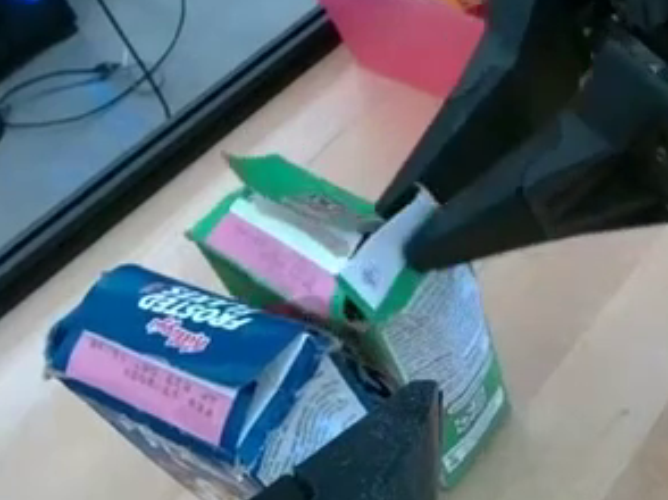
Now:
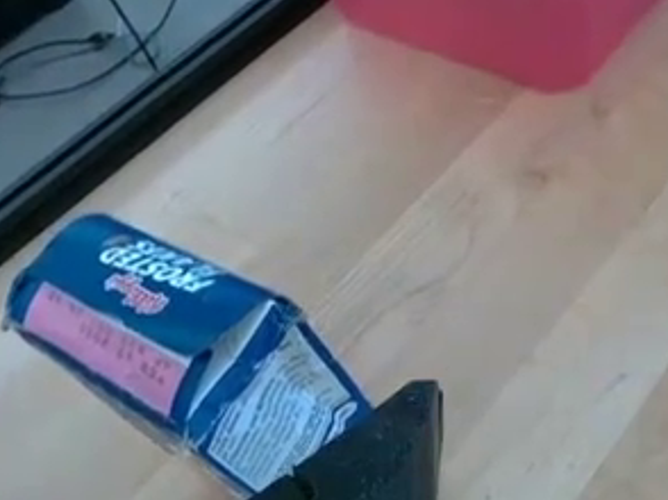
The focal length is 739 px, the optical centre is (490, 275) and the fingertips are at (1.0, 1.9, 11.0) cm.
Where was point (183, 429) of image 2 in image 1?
[233, 457]
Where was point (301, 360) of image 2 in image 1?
[331, 388]
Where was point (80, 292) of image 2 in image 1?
[123, 337]
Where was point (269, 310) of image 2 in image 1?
[304, 342]
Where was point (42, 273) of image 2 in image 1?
[81, 323]
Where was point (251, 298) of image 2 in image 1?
[287, 332]
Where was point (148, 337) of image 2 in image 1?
[194, 374]
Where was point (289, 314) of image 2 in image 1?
[322, 345]
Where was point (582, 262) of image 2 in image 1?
[587, 300]
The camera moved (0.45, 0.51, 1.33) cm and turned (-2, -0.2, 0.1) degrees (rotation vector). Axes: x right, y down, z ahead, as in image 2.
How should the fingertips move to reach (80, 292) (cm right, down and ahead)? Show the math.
In image 1: (123, 337)
Lens distortion: small
With the camera's turn undone = (123, 337) rotated by (2, 0.2, -0.1) degrees = (127, 312)
Shift in x = 127 - 80 = 47 px
Pixels from centre = 127 - 490 = -363 px
Depth = (focal length * move right - pixels from centre * move ahead) / shift = (739 * 0.45 - (-363) * 1.33) / 47 = (332.55 - (-482.79)) / 47 = 815.34 / 47 = 17.3 cm
Right of the camera = (x - centre x) * depth / focal length = (80 - 490) * 17.3 / 739 = -9.6 cm
Down from the camera = (y - centre y) * depth / focal length = (292 - 275) * 17.3 / 739 = 0.4 cm
From the fingertips = (right, down, depth) - fingertips = (-9.6, 0.4, 17.3) - (1.0, 1.9, 11.0) = (-10.6, -1.5, 6.3) cm
Between the fingers? no
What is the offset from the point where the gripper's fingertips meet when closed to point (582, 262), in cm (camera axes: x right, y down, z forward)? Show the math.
In image 1: (587, 300)
Lens distortion: small
With the camera's turn undone = (587, 300) rotated by (2, 0.2, -0.1) degrees = (590, 274)
Shift in y = 274 - 262 = 12 px
Pixels from centre = 274 - 275 = -1 px
Depth = (focal length * move down - pixels from centre * move ahead) / shift = (739 * 0.51 - (-1) * 1.33) / 12 = (376.89 - (-1.33)) / 12 = 378.22 / 12 = 31.5 cm
Right of the camera = (x - centre x) * depth / focal length = (582 - 490) * 31.5 / 739 = 3.9 cm
Down from the camera = (y - centre y) * depth / focal length = (262 - 275) * 31.5 / 739 = -0.6 cm
From the fingertips = (right, down, depth) - fingertips = (3.9, -0.6, 31.5) - (1.0, 1.9, 11.0) = (2.9, -2.5, 20.5) cm
Between the fingers? no
